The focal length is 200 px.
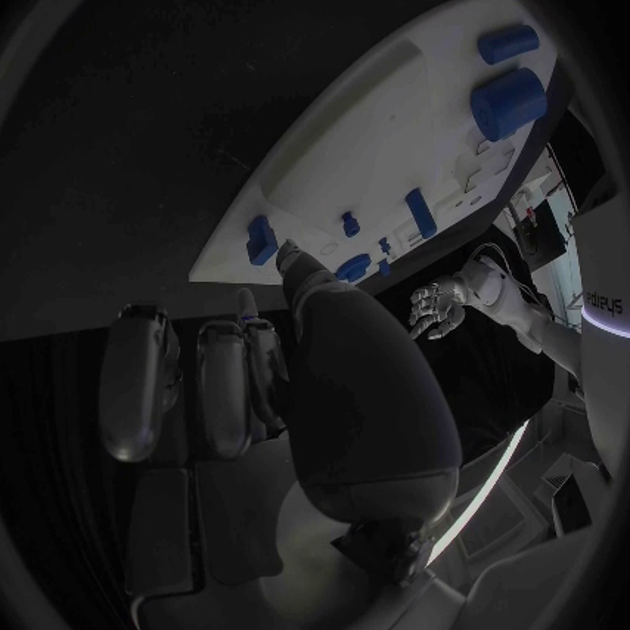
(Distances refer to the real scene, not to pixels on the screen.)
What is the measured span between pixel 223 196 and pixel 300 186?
54 mm

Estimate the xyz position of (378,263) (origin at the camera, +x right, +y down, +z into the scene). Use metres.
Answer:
(0.131, -0.085, 0.396)

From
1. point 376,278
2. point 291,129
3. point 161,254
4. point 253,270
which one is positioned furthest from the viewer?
point 376,278

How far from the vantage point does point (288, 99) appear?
0.267ft

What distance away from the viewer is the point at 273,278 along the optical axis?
0.847ft

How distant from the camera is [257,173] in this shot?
0.111 meters

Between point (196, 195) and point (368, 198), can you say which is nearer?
point (196, 195)

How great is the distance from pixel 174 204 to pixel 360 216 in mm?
153

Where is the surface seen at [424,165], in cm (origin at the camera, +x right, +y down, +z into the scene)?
(9.3, -9.9, 13.6)

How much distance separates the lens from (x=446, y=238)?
0.448 meters

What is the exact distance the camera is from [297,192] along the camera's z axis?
12.1cm

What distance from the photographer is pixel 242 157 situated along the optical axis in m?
0.101

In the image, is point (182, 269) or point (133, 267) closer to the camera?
point (133, 267)

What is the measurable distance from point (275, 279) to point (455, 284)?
41.4cm

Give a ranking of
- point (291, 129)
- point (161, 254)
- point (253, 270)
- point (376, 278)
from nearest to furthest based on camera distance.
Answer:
1. point (291, 129)
2. point (161, 254)
3. point (253, 270)
4. point (376, 278)

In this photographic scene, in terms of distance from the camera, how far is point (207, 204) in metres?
0.118

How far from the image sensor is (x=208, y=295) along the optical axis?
22.6cm

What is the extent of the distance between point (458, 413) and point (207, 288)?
1.309m

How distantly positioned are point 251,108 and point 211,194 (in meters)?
0.055

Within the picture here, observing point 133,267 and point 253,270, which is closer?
point 133,267

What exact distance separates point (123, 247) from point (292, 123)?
14.0 cm

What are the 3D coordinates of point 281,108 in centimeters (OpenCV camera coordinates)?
(-1.6, -9.0, 8.5)

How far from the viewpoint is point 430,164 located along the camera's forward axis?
13.7 centimetres
